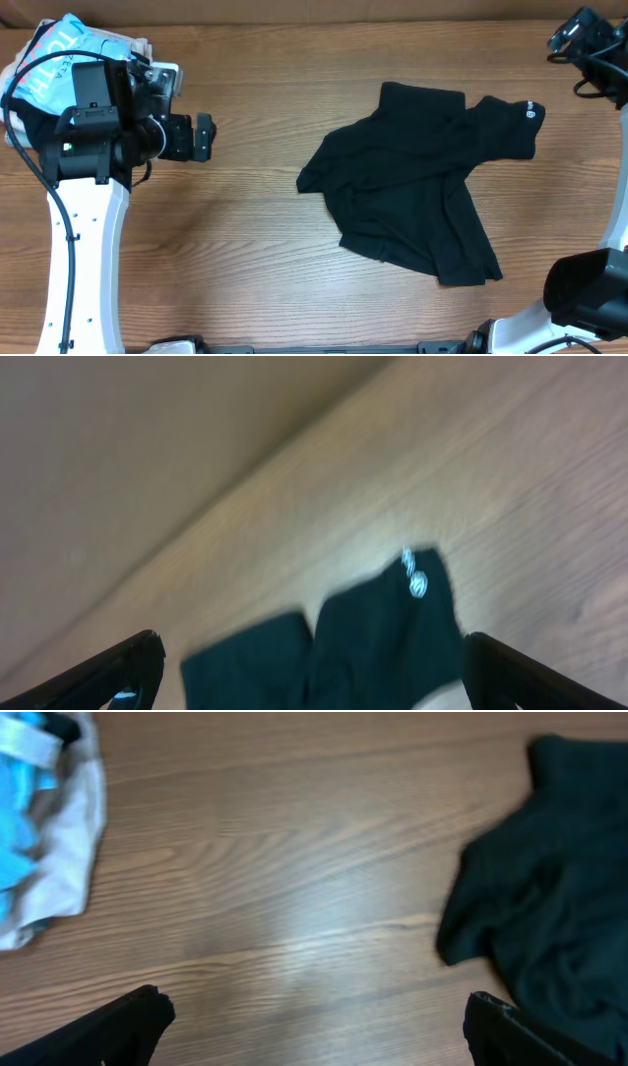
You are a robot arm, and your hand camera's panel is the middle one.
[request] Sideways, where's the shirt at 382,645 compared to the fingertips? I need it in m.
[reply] 0.076 m to the right, roughly.
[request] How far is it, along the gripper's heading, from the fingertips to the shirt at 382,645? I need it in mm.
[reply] Around 193 mm forward.
